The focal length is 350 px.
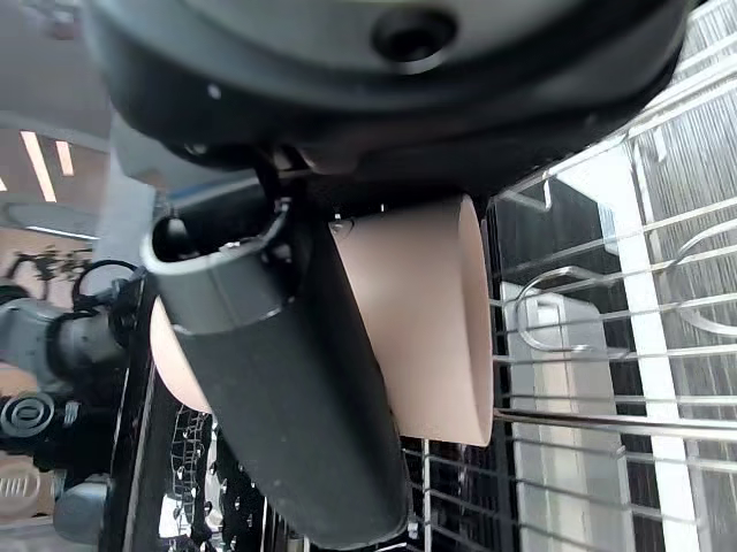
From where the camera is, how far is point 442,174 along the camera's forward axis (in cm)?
7.1

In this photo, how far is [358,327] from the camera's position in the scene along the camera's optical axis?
0.233 feet

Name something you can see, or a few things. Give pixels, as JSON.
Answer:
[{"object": "tan cup", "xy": [420, 323]}]

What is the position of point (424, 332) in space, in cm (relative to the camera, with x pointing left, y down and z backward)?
(-1.3, 1.0, -8.0)

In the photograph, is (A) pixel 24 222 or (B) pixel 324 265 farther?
(A) pixel 24 222

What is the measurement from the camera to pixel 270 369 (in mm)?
61

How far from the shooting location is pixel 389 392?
3.32 inches

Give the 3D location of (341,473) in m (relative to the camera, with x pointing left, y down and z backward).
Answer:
(0.005, 0.040, -0.075)

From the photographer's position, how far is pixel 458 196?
8.4 centimetres

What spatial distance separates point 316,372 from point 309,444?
18 millimetres

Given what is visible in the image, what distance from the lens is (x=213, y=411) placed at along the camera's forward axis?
0.067 metres

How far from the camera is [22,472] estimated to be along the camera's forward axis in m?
0.137

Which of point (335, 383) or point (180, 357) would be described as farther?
point (180, 357)

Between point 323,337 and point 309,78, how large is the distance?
0.040 metres

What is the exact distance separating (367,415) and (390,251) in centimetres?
3.9

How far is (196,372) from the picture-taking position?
6.3cm
